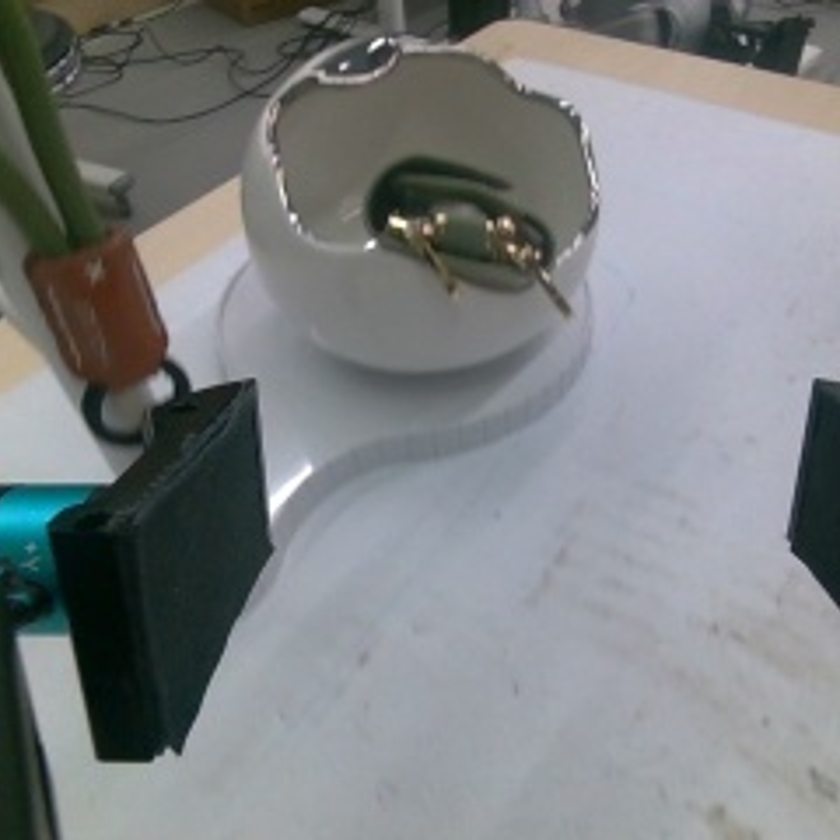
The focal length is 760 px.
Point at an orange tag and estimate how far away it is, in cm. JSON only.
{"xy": [99, 306], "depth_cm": 16.6}
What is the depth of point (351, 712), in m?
0.228
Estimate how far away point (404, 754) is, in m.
0.219
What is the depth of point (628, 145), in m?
0.470
